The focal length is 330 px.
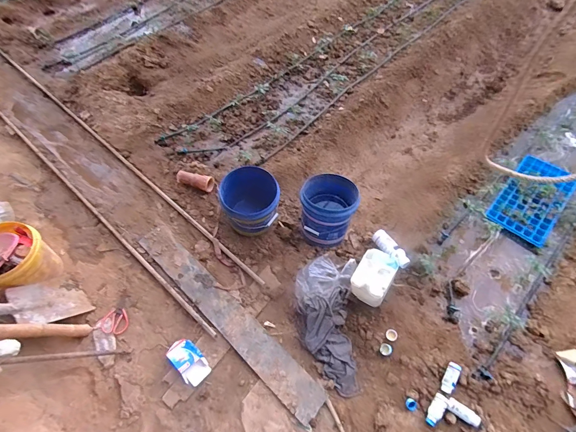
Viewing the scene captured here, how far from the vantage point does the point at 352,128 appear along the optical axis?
2.03 meters

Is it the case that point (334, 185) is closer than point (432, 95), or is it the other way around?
point (334, 185)

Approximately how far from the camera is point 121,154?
73.92 inches

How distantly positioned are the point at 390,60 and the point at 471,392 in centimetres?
209.5

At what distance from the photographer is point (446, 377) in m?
1.27

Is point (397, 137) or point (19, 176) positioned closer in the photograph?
point (19, 176)

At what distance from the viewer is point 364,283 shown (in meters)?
1.18

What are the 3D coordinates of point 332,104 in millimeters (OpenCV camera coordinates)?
(289, -725, 2126)

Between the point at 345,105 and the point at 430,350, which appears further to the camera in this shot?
the point at 345,105

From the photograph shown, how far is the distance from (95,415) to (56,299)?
19.96 inches

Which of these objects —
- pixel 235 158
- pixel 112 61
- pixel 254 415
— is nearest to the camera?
pixel 254 415

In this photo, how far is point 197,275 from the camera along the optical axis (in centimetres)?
154.5

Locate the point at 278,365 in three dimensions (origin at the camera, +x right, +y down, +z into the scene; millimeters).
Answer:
(-40, 610, 1336)

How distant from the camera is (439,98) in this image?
2307 millimetres

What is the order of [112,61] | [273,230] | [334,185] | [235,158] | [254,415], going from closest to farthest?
[254,415]
[334,185]
[273,230]
[235,158]
[112,61]

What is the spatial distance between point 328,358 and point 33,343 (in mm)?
1146

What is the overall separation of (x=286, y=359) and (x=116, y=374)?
69.2 cm

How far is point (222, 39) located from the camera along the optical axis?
252.3 cm

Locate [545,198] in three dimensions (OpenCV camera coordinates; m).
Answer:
(1.352, -0.091, 1.723)

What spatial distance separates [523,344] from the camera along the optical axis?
4.453 feet

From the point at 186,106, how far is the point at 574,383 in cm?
230.8

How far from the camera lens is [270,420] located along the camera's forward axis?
124.6 centimetres

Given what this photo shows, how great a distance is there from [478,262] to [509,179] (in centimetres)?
57.4
